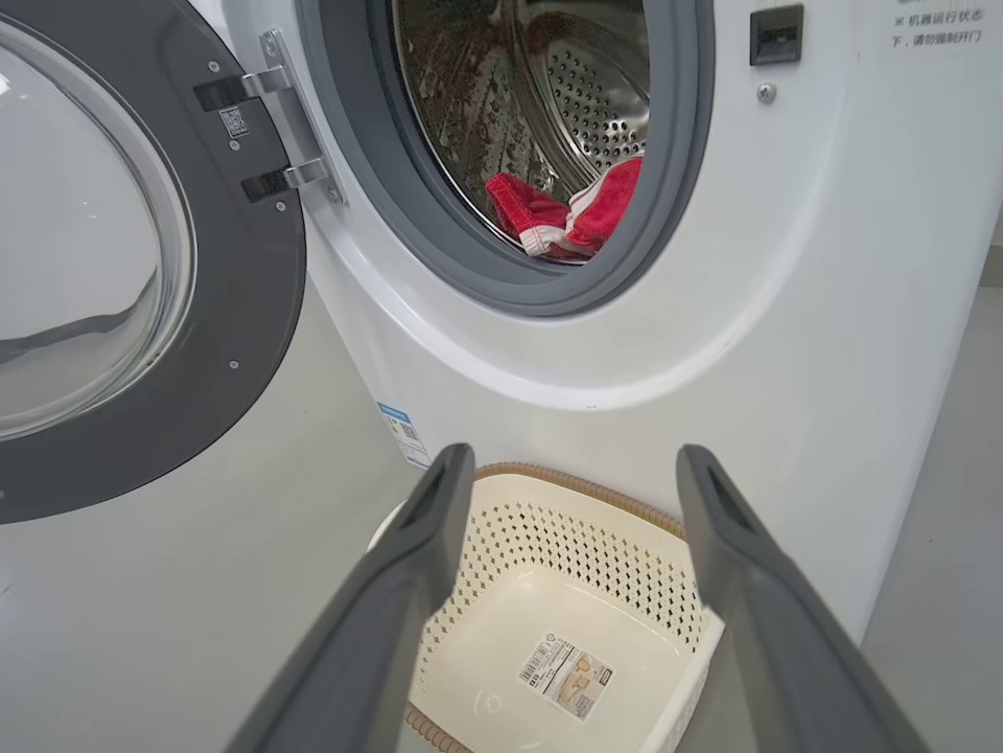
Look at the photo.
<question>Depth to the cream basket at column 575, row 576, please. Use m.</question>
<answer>0.565 m.</answer>
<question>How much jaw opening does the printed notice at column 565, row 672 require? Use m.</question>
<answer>0.053 m.</answer>
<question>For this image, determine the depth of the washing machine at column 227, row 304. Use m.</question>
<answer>0.453 m.</answer>
